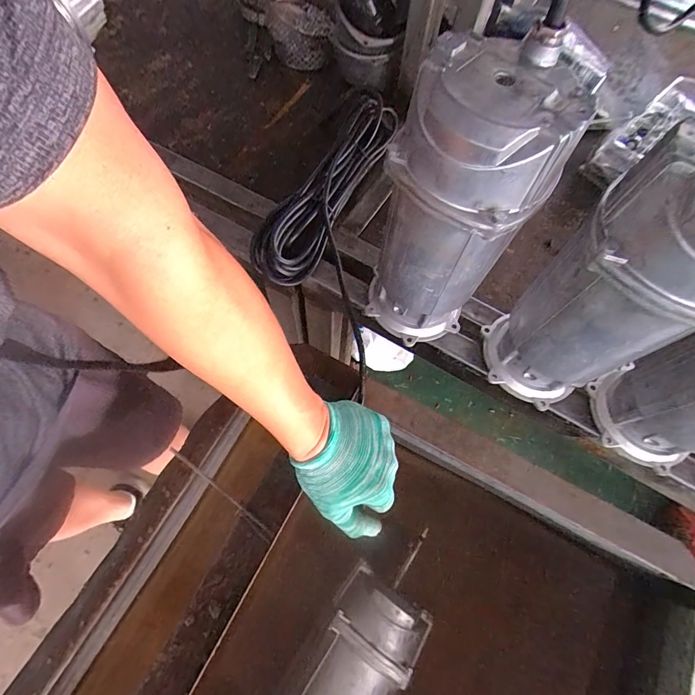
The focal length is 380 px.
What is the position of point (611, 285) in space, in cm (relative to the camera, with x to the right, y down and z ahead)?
(20.1, -4.7, 28.7)

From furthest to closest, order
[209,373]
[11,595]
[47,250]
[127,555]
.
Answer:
[11,595]
[127,555]
[209,373]
[47,250]

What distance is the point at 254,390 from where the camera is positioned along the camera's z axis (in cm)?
28.5

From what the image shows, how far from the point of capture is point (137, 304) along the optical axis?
219 mm

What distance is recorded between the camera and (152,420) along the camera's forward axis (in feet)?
2.230

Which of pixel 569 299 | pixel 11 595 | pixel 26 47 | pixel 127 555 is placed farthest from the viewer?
pixel 11 595

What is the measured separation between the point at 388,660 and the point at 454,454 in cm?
25.4

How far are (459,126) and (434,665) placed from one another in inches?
27.15

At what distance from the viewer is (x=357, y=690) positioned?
0.433 meters

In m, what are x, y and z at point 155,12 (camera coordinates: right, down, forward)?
(-0.458, -0.801, 0.900)

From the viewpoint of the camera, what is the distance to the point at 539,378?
0.460m

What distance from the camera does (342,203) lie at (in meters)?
0.590

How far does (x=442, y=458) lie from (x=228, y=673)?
1.395 feet

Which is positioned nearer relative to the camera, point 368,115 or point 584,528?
point 584,528

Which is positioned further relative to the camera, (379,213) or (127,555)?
(379,213)

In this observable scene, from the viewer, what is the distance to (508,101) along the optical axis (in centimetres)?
24.8

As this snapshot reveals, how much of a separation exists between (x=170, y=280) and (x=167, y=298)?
13 mm

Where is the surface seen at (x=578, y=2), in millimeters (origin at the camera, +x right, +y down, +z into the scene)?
(483, -721, 788)

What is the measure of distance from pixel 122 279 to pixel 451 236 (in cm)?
23.8

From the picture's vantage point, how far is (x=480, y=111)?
23.9 centimetres

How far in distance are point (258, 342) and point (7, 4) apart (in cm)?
18.5

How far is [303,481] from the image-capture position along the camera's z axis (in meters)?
0.370

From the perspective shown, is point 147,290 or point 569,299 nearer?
point 147,290
